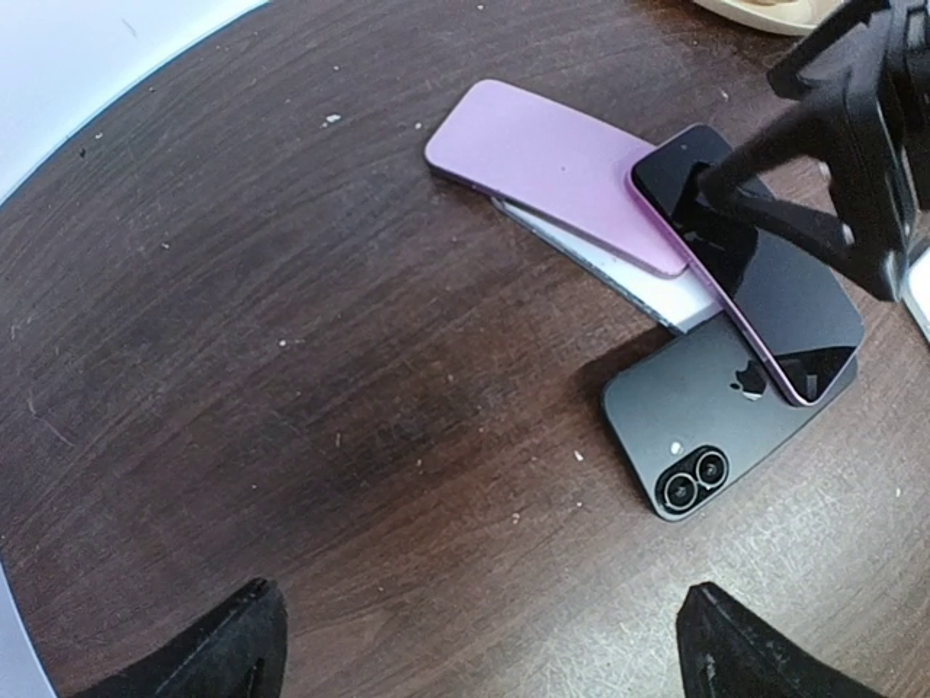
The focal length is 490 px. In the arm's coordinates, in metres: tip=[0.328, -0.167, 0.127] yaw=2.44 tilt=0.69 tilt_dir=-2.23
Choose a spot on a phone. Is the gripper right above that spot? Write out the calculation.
Phone: pixel (792, 311)
Spot straight below the gripper: (491, 554)
Gap right in the image ≈ 0.147 m
Gap up in the image ≈ 0.105 m
Image right, in the arm's axes = (cos(yaw), sin(yaw)) = (cos(2.44), sin(2.44)) = (-0.764, 0.645)
Image up, in the arm's axes = (-sin(yaw), cos(yaw)) = (-0.645, -0.764)
Move = gap right · image right + gap up · image up = 0.147 · (-0.764, 0.645) + 0.105 · (-0.645, -0.764) = (-0.180, 0.015) m
Target = tip + move = (0.328, -0.167) + (-0.180, 0.015) = (0.148, -0.152) m
Length of the move = √((-0.180)² + 0.015²) = 0.181 m
Lined up (within 0.02 m)? 0.181 ≥ 0.02, so no
